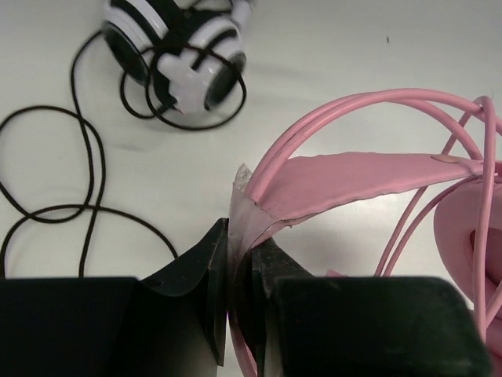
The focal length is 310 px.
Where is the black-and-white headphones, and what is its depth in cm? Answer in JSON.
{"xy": [192, 82], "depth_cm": 26.8}
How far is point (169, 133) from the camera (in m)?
0.341
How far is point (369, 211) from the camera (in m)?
0.345
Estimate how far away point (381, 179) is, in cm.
13.3
